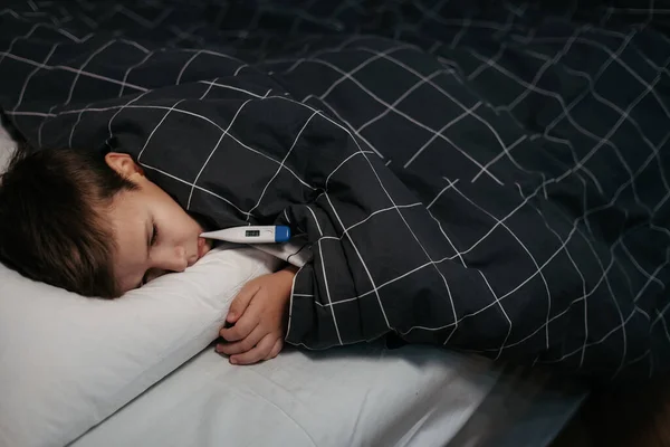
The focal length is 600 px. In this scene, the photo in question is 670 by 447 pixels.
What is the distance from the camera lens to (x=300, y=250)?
0.76 m

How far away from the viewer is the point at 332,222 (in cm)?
73

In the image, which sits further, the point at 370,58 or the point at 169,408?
the point at 370,58

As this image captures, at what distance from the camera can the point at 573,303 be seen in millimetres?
722

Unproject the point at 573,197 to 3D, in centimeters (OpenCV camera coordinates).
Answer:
(32, -4, 81)

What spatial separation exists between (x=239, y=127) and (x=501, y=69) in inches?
16.8

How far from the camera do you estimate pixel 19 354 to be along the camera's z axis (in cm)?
62

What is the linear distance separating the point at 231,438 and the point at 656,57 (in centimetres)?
83

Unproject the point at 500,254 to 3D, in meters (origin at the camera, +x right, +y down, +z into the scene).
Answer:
(0.20, 0.04, 0.72)

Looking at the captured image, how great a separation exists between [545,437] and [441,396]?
226 mm

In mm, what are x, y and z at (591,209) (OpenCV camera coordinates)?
(351, -19, 827)

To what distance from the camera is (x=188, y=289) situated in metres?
0.70

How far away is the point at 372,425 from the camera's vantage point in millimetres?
676

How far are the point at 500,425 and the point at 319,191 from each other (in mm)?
439

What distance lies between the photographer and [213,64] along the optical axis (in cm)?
89

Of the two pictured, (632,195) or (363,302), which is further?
(632,195)

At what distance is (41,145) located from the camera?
0.86m

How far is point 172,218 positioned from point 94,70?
319mm

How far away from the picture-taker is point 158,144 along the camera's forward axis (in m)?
0.77

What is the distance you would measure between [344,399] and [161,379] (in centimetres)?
21
